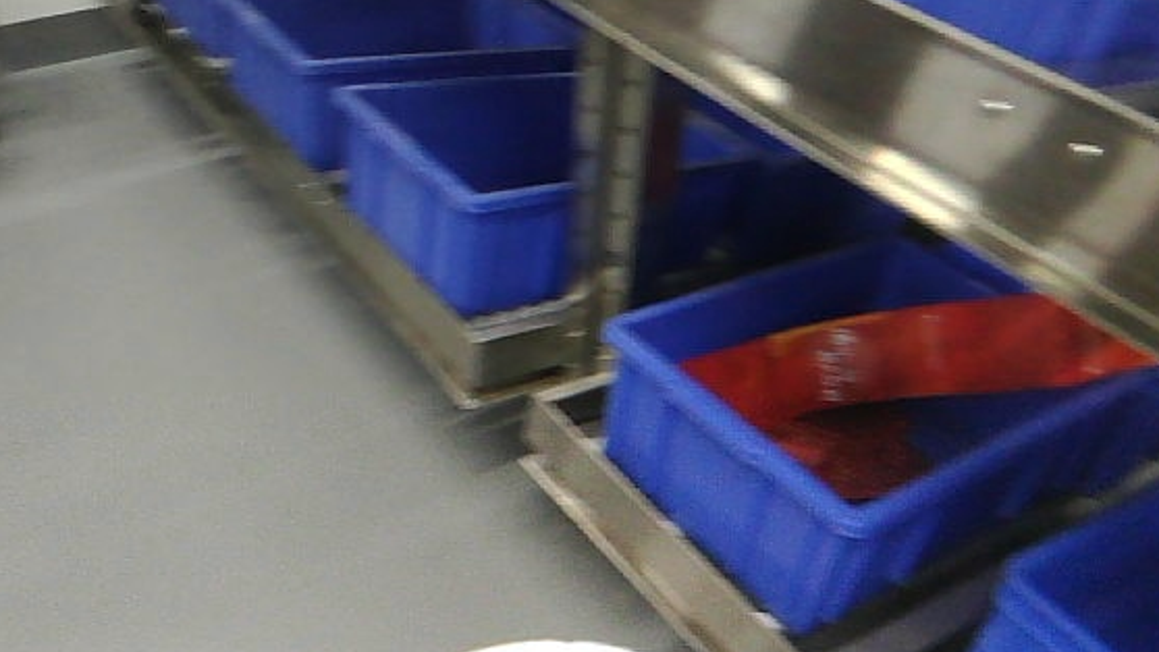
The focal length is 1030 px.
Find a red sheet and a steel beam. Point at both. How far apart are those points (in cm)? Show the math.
Red sheet: at (890, 376), depth ≈ 124.1 cm
Steel beam: at (890, 100), depth ≈ 65.7 cm
Difference across the image ≈ 23.0 cm
Depth difference = 124.1 − 65.7 = 58.4 cm
Total distance = √(difference across the image² + depth difference²) = √(23.0² + 58.4²) = 62.8 cm
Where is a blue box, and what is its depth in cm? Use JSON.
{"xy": [786, 515], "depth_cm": 96.8}
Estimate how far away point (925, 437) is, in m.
1.252
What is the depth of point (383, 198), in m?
1.423
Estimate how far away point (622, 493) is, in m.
1.134
